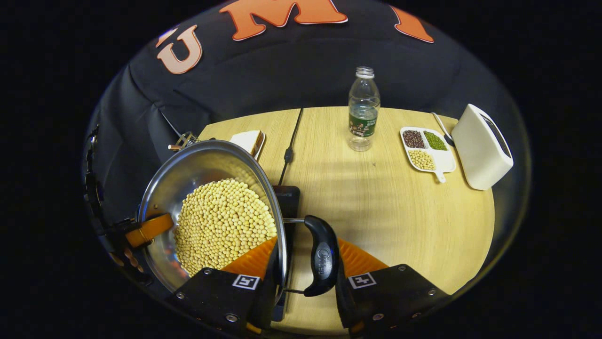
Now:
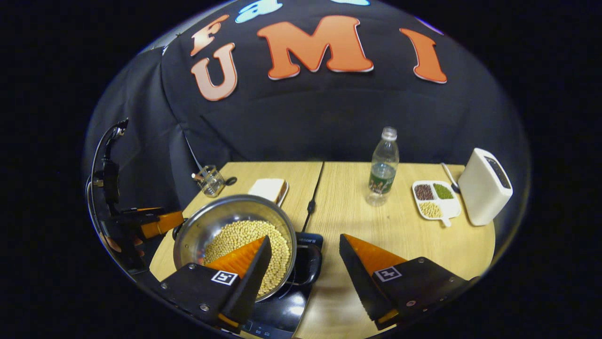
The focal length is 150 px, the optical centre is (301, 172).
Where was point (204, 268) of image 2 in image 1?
on the gripper
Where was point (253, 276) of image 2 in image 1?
on the gripper
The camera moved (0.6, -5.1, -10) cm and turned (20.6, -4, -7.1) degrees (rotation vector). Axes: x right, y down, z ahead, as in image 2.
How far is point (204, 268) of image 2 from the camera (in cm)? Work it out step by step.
In image 1: it moves with the camera, so can't triangulate
Depth by eye ≈ 6.2 cm
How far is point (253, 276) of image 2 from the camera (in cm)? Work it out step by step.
In image 1: it moves with the camera, so can't triangulate
Depth by eye ≈ 7.4 cm
